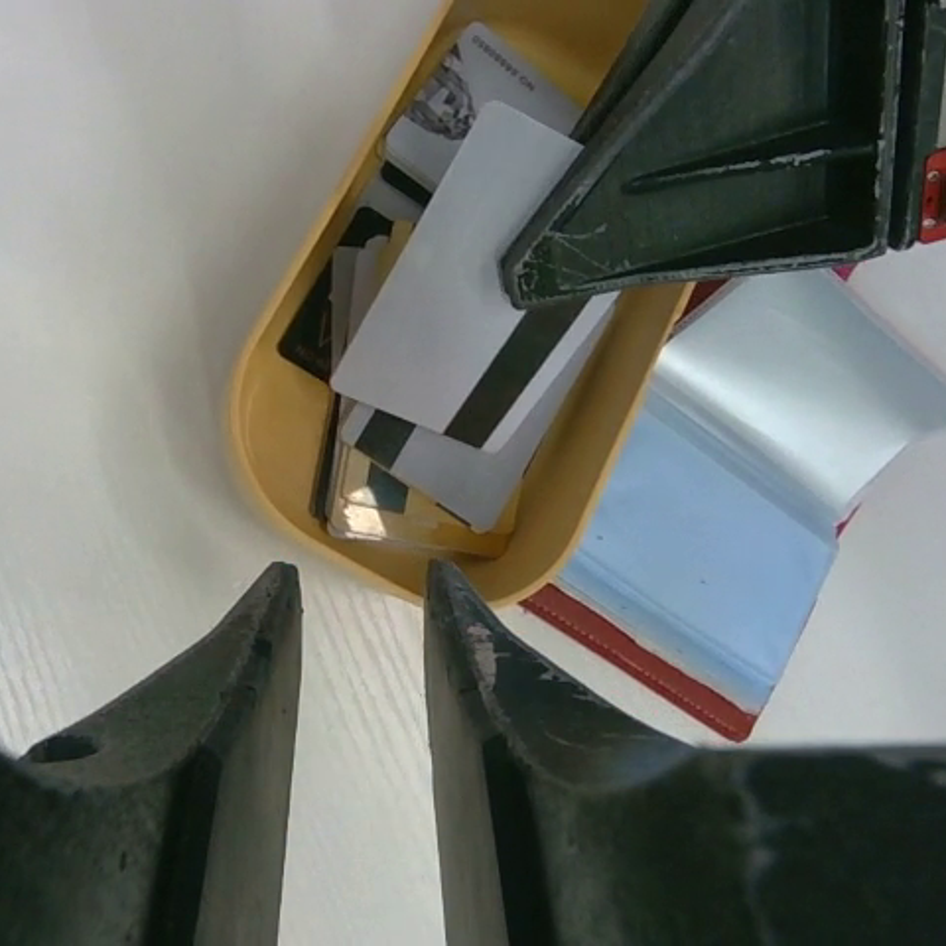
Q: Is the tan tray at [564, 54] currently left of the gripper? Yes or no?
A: No.
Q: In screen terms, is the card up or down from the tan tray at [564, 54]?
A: Down.
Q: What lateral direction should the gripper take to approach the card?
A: Right.
